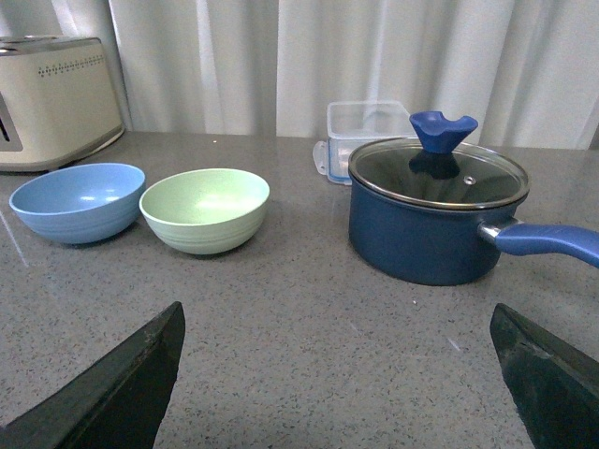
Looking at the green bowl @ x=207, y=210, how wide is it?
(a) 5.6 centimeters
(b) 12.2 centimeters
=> (b)
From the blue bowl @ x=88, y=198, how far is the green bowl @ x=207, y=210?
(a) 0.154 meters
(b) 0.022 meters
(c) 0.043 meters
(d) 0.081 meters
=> (a)
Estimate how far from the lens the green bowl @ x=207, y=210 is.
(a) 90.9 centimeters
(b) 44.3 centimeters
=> (b)
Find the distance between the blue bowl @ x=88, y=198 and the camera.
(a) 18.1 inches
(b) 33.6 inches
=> (a)
